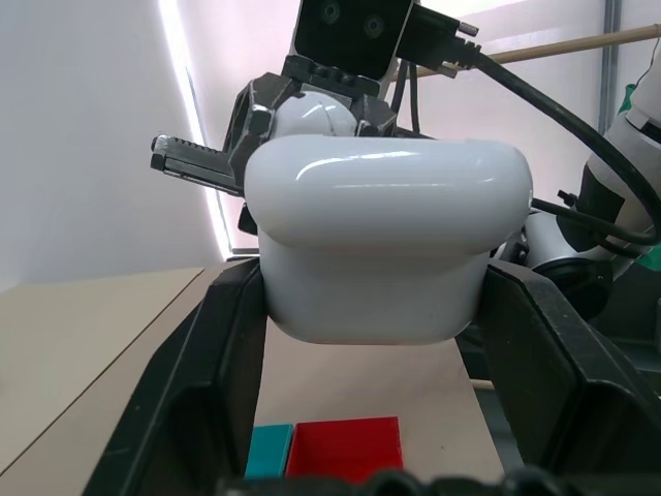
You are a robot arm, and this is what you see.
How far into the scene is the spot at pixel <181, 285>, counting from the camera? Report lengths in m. The spot at pixel <181, 285> sits about 0.664 metres away.
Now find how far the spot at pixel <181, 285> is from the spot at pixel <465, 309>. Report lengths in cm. About 63.8 centimetres apart.
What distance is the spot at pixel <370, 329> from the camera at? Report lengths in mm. Roughly 92 millimetres.
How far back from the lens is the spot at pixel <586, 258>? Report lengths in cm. Roughly 26.6 centimetres.
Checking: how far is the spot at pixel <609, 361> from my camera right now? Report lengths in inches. 2.4 inches.
